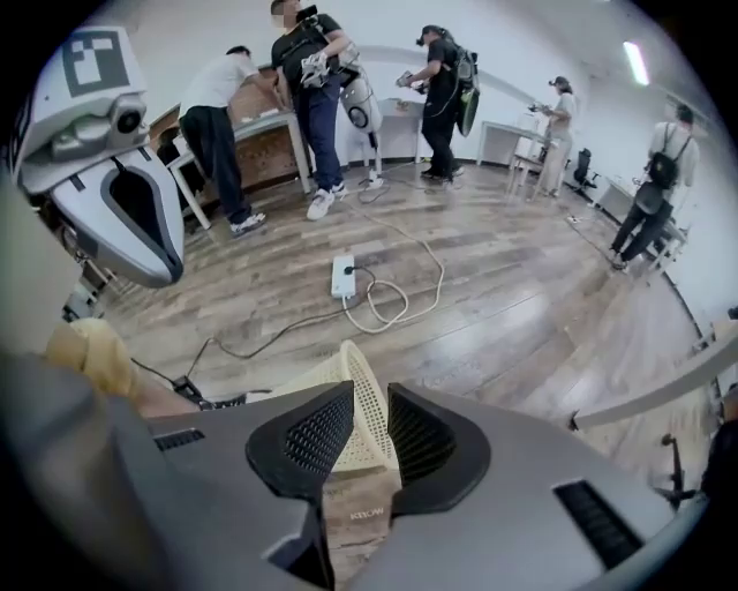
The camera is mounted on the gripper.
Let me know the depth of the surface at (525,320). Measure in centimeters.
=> 56 cm.
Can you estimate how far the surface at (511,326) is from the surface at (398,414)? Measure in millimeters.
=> 695 mm.
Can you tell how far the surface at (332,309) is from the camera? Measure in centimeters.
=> 66 cm.
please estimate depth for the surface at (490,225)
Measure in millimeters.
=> 970 mm.
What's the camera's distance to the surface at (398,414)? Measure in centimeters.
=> 9 cm.
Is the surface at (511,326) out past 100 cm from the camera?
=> No.
